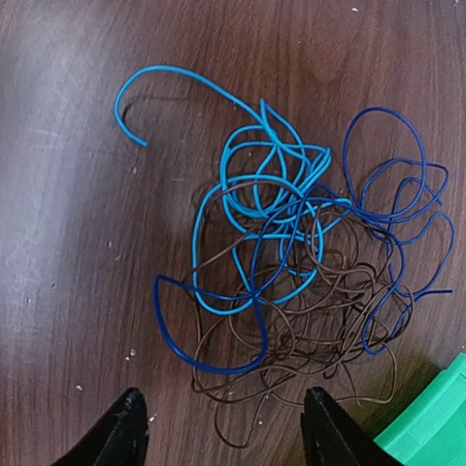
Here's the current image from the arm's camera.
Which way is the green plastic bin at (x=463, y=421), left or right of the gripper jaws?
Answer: Right, that's it.
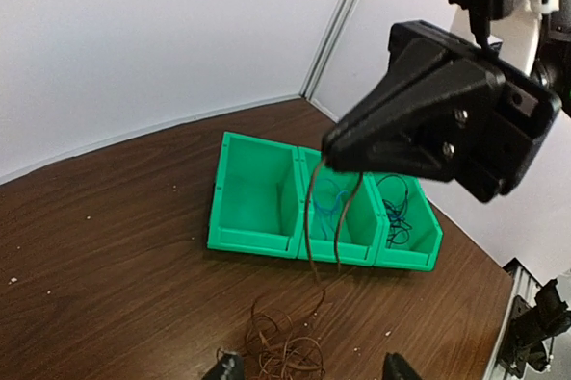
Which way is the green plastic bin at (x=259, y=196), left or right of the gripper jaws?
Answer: Left, that's it.
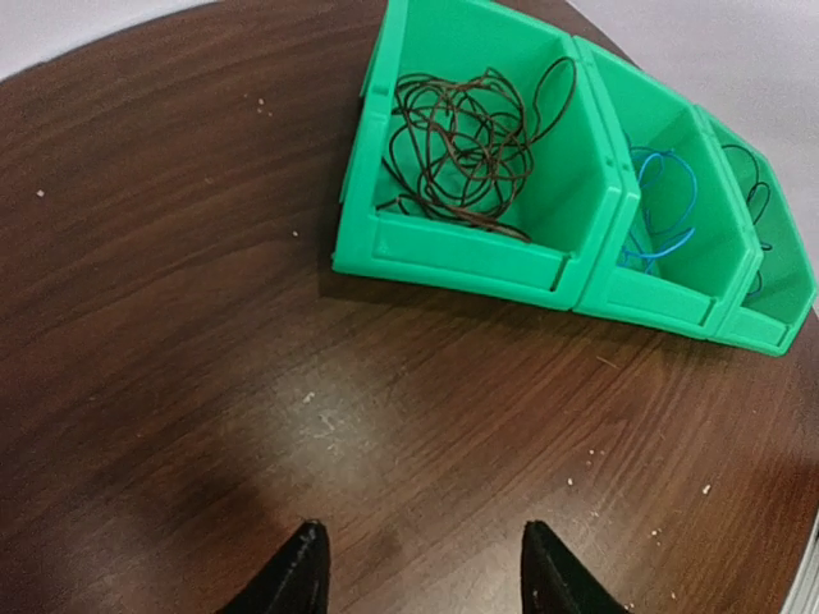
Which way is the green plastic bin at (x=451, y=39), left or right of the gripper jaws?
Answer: Right, that's it.
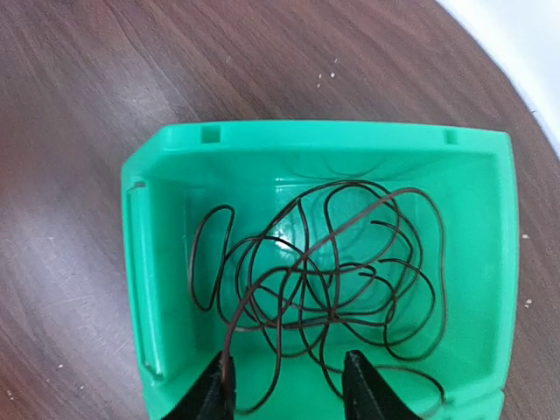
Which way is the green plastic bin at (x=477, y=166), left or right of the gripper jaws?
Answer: Right, that's it.
